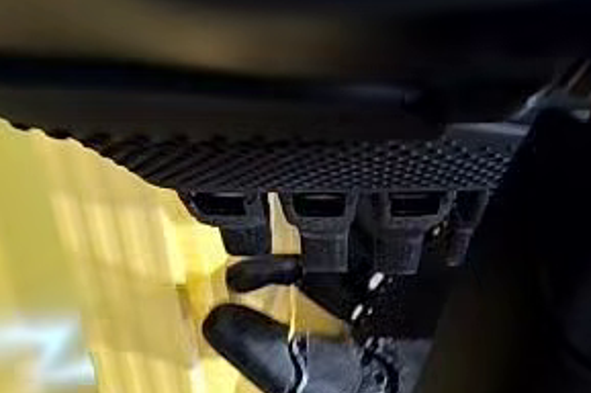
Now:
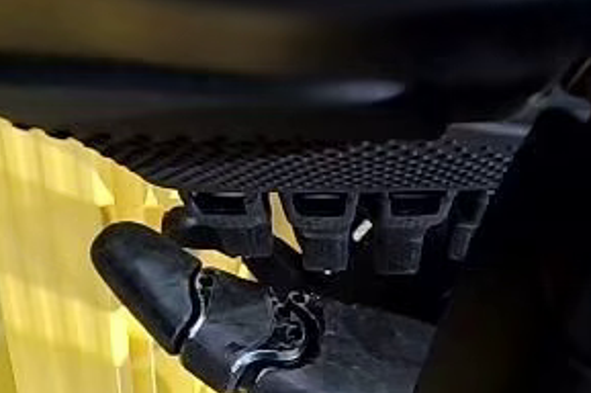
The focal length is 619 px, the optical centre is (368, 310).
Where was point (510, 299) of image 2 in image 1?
on the gripper
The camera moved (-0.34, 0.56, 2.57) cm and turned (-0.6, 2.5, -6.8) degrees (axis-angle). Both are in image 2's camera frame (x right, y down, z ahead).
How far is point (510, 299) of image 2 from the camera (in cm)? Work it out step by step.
Same point in image 1: it moves with the camera, so can't triangulate
Depth ≈ 6.6 cm
